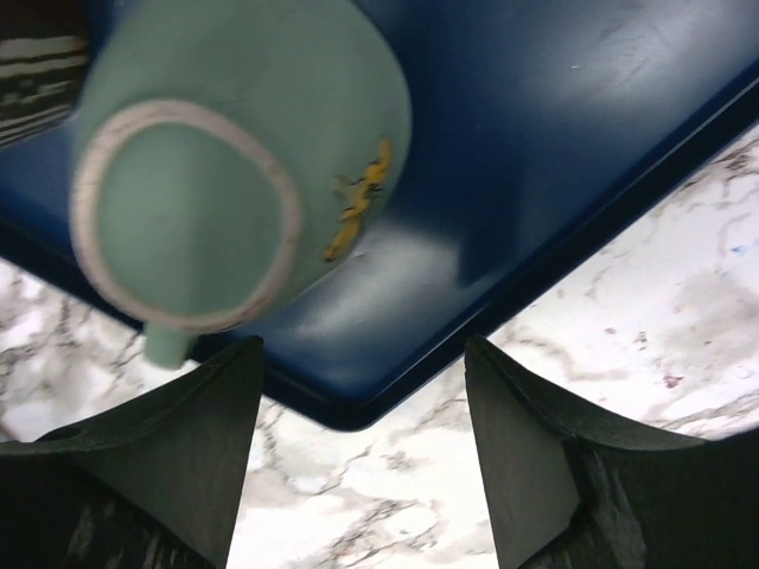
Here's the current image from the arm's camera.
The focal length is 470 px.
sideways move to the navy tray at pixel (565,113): Right 5.8 centimetres.
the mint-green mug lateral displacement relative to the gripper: Left 1.9 centimetres.
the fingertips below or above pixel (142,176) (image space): Below.
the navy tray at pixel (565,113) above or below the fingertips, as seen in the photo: Above.
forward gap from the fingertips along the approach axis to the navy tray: 4.1 centimetres.
